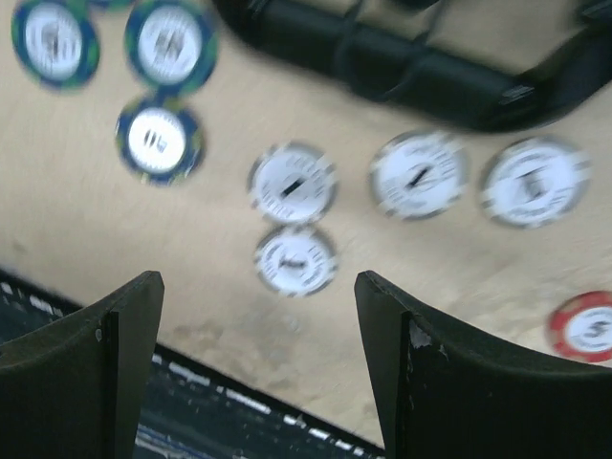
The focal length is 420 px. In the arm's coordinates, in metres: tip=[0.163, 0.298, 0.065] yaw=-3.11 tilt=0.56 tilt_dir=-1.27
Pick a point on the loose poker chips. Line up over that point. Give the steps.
Loose poker chips: at (294, 260)
Spot straight below the gripper: (278, 228)
Offset right in the image ≈ 0.008 m
Offset up in the image ≈ -0.016 m
Image right, in the arm's axes = (cos(yaw), sin(yaw)) = (cos(-3.11), sin(-3.11)) = (-1.000, -0.032)
Image up, in the arm's axes = (-sin(yaw), cos(yaw)) = (0.032, -1.000)
Move = offset right * image right + offset up * image up = 0.008 * (-1.000, -0.032) + (-0.016) * (0.032, -1.000) = (-0.009, 0.016) m
Target = tip + move = (0.163, 0.298) + (-0.009, 0.016) = (0.154, 0.314) m
Length of the move = sqrt((-0.009)^2 + 0.016^2) = 0.018 m
Lined up already (within 0.02 m)? 0.018 < 0.02, so yes
